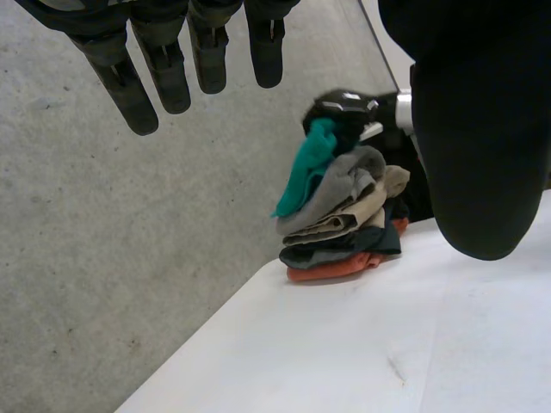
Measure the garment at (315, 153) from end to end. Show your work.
Real span ≈ 19.6 cm
Opposite edges: (286, 215), (332, 120)
Span in the image = √((332 − 286)² + (215 − 120)²) = 106 px
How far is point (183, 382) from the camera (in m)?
0.575
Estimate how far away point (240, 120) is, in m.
1.097
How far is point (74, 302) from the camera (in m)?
0.608
